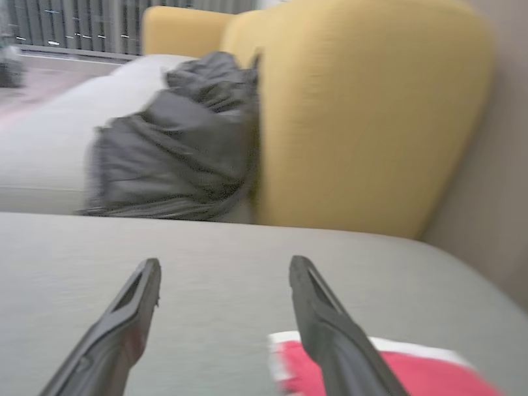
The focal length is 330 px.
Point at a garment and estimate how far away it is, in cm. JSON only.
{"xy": [174, 152], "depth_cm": 52.6}
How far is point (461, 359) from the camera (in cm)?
27.1
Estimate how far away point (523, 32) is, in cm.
41.9
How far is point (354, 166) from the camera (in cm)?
50.3
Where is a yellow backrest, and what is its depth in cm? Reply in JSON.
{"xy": [377, 62], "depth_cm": 43.6}
